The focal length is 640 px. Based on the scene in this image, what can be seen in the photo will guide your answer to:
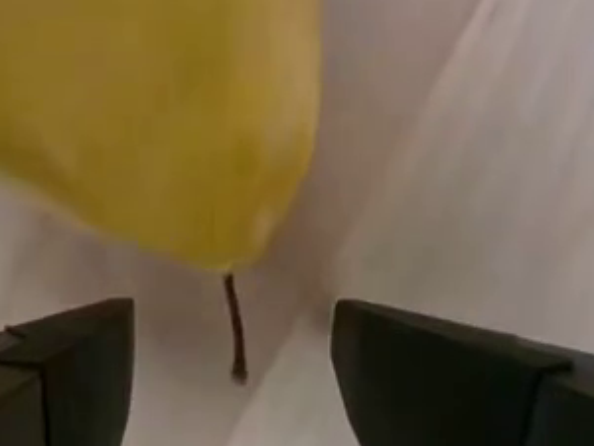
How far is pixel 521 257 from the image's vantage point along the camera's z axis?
119 millimetres

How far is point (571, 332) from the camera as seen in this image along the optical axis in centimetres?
12.3

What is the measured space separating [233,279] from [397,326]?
35 mm

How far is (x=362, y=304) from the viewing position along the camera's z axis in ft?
0.346

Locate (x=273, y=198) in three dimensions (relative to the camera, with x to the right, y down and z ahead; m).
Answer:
(-0.005, -0.004, 0.109)

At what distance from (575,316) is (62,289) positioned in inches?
3.58

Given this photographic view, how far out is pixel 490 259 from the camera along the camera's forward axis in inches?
4.68

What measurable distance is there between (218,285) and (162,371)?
0.065 feet

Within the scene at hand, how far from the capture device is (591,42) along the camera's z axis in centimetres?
11.6

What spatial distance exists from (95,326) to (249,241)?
0.037 meters

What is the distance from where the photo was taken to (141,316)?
0.375 feet

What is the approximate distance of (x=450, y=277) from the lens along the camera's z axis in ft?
0.393

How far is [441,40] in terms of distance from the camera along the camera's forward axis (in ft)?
0.371

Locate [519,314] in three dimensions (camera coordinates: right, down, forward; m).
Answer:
(0.038, 0.016, 0.121)

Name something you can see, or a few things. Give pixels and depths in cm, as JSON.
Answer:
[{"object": "thin stem", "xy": [239, 344], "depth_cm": 11.8}]
